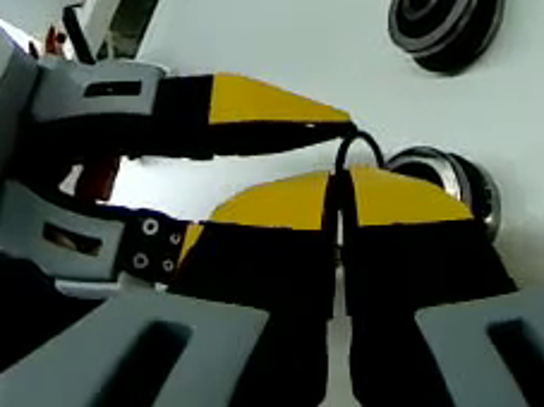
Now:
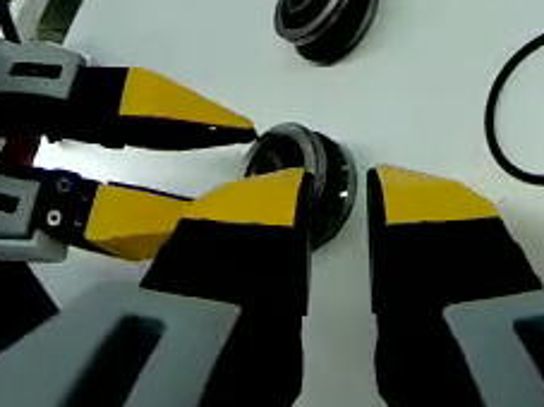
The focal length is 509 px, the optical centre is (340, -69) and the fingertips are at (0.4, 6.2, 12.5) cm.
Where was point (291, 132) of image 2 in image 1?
[427, 159]
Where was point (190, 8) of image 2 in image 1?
[279, 14]
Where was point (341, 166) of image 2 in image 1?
[483, 188]
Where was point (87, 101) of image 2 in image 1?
[171, 114]
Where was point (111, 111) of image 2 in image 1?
[199, 120]
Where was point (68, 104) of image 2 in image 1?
[151, 119]
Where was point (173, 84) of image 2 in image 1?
[264, 86]
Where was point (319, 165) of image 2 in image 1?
[462, 190]
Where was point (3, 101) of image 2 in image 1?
[79, 125]
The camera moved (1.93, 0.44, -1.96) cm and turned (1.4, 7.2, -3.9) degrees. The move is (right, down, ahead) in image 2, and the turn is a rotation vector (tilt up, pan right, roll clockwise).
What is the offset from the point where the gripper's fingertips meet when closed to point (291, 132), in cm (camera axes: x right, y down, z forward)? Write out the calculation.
Match in image 1: (427, 159)
Lens distortion: too large to triangulate
Estimated depth ≈ 15.7 cm
Right of the camera ≈ -1.6 cm
Down from the camera ≈ 6.6 cm
Offset = (right, down, depth) - fingertips = (-1.6, 6.6, 15.7) - (0.4, 6.2, 12.5) = (-2.0, 0.4, 3.2) cm
If I closed now, would that point be between the fingertips? no
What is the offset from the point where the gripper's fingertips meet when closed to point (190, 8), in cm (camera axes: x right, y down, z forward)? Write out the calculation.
Match in image 1: (279, 14)
Lens distortion: too large to triangulate
Estimated depth ≈ 33.8 cm
Right of the camera ≈ -10.3 cm
Down from the camera ≈ 5.3 cm
Offset = (right, down, depth) - fingertips = (-10.3, 5.3, 33.8) - (0.4, 6.2, 12.5) = (-10.7, -0.9, 21.3) cm
If I closed now, would that point be between the fingertips? no
